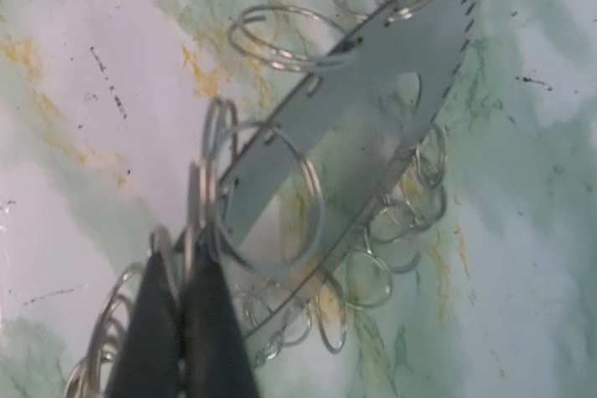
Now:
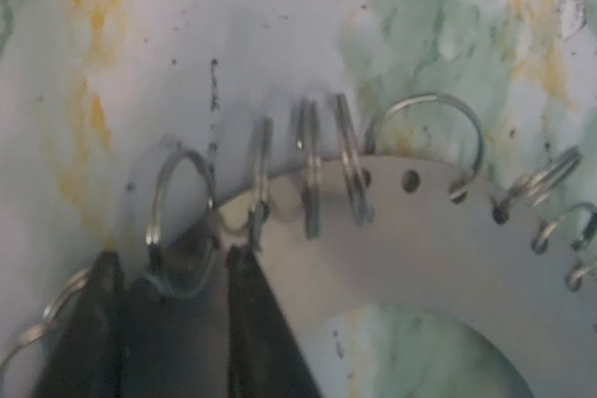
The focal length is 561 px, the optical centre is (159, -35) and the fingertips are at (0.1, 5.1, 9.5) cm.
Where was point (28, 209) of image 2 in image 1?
[38, 159]
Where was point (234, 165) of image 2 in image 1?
[128, 91]
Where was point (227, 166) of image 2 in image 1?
[123, 92]
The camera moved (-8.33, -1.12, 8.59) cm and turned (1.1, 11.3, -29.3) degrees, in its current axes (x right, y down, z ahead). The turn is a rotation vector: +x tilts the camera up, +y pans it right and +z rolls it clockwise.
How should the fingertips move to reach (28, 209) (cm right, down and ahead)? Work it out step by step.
In image 1: (38, 159)
Lens distortion: small
With the camera's turn undone = (38, 159) rotated by (-1.1, -11.3, 29.3) degrees = (-173, 66)
Parallax in x = -173 - 28 = -201 px
Pixels from centre = -173 - 159 = -332 px
Depth = (focal length · move right - pixels from centre · move ahead) / parallax = (561 · (-8.33) - (-332) · 8.59) / (-201) = (-4673.13 - (-2851.88)) / (-201) = -1821.25 / (-201) = 9.1 cm
Right of the camera ≈ -2.1 cm
Down from the camera ≈ 3.7 cm
Offset = (right, down, depth) - fingertips = (-2.1, 3.7, 9.1) - (0.1, 5.1, 9.5) = (-2.2, -1.4, -0.4) cm
Would closing now pinch that exact spot? maybe
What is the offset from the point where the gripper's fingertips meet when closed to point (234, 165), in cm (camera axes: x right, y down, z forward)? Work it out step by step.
In image 1: (128, 91)
Lens distortion: small
With the camera's turn undone = (128, 91) rotated by (-1.1, -11.3, 29.3) degrees = (-45, 46)
Parallax in x = -45 - 234 = -279 px
Pixels from centre = -45 - 159 = -204 px
Depth = (focal length · move right - pixels from centre · move ahead) / parallax = (561 · (-8.33) - (-204) · 8.59) / (-279) = (-4673.13 - (-1752.36)) / (-279) = -2920.77 / (-279) = 10.5 cm
Right of the camera ≈ 1.4 cm
Down from the camera ≈ 3.5 cm
Offset = (right, down, depth) - fingertips = (1.4, 3.5, 10.5) - (0.1, 5.1, 9.5) = (1.3, -1.6, 1.0) cm
Would closing now pinch that exact spot? no
